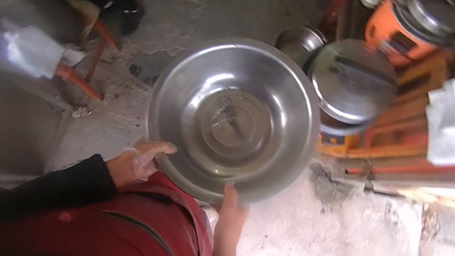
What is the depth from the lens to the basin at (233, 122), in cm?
53.9
